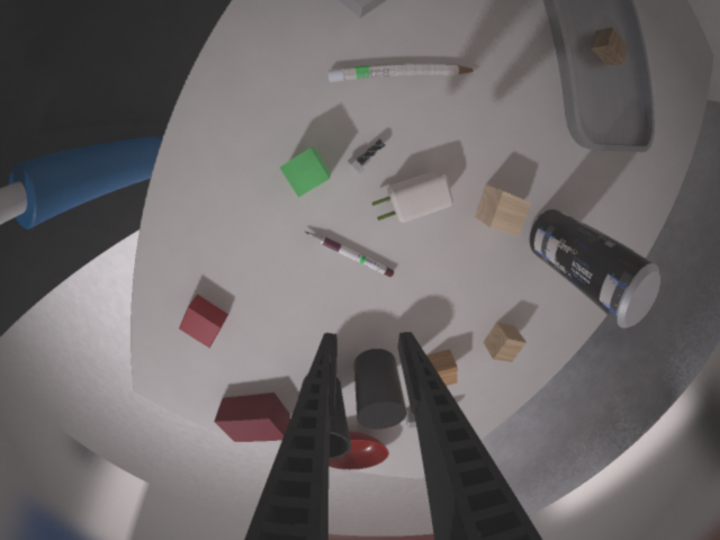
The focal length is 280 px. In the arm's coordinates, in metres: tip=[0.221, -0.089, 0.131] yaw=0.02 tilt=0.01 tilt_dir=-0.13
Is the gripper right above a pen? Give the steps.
Pen: pixel (352, 254)
Going straight down, the gripper lands at: (356, 244)
Gap right in the image ≈ -0.003 m
Gap up in the image ≈ -0.006 m
Image right, in the arm's axes = (cos(yaw), sin(yaw)) = (cos(0.02), sin(0.02)) = (1.000, 0.020)
Image up, in the arm's axes = (-sin(yaw), cos(yaw)) = (-0.020, 1.000)
Move = gap right * image right + gap up * image up = -0.003 * (1.000, 0.020) + (-0.006) * (-0.020, 1.000) = (-0.003, -0.006) m
New position = tip + move = (0.221, -0.089) + (-0.003, -0.006) = (0.218, -0.095) m
Length of the move = sqrt((-0.003)^2 + (-0.006)^2) = 0.007 m
Lined up (within 0.02 m)? 0.007 < 0.02, so yes
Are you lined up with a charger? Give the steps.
Charger: pixel (417, 196)
Going straight down, the gripper lands at: (356, 244)
Gap right in the image ≈ 0.042 m
Gap up in the image ≈ 0.050 m
Image right, in the arm's axes = (cos(yaw), sin(yaw)) = (cos(0.02), sin(0.02)) = (1.000, 0.020)
Image up, in the arm's axes = (-sin(yaw), cos(yaw)) = (-0.020, 1.000)
Move = gap right * image right + gap up * image up = 0.042 * (1.000, 0.020) + 0.050 * (-0.020, 1.000) = (0.041, 0.051) m
New position = tip + move = (0.221, -0.089) + (0.041, 0.051) = (0.262, -0.038) m
Length of the move = sqrt(0.041^2 + 0.051^2) = 0.065 m
Lined up (within 0.02 m)? 0.065 >= 0.02, so no
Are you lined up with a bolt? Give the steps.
Bolt: pixel (366, 156)
Going straight down, the gripper lands at: (356, 244)
Gap right in the image ≈ 0.006 m
Gap up in the image ≈ 0.076 m
Image right, in the arm's axes = (cos(yaw), sin(yaw)) = (cos(0.02), sin(0.02)) = (1.000, 0.020)
Image up, in the arm's axes = (-sin(yaw), cos(yaw)) = (-0.020, 1.000)
Move = gap right * image right + gap up * image up = 0.006 * (1.000, 0.020) + 0.076 * (-0.020, 1.000) = (0.004, 0.076) m
New position = tip + move = (0.221, -0.089) + (0.004, 0.076) = (0.225, -0.013) m
Length of the move = sqrt(0.004^2 + 0.076^2) = 0.076 m
Lined up (within 0.02 m)? 0.076 >= 0.02, so no
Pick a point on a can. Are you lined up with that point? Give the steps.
Can: pixel (596, 266)
Going straight down, the gripper lands at: (356, 244)
Gap right in the image ≈ 0.170 m
Gap up in the image ≈ 0.027 m (as if seen from straight overhead; perspective puts the point's pixel below the landing spot)
Image right, in the arm's axes = (cos(yaw), sin(yaw)) = (cos(0.02), sin(0.02)) = (1.000, 0.020)
Image up, in the arm's axes = (-sin(yaw), cos(yaw)) = (-0.020, 1.000)
Move = gap right * image right + gap up * image up = 0.170 * (1.000, 0.020) + 0.027 * (-0.020, 1.000) = (0.169, 0.030) m
New position = tip + move = (0.221, -0.089) + (0.169, 0.030) = (0.390, -0.059) m
Length of the move = sqrt(0.169^2 + 0.030^2) = 0.172 m
Lined up (within 0.02 m)? 0.172 >= 0.02, so no
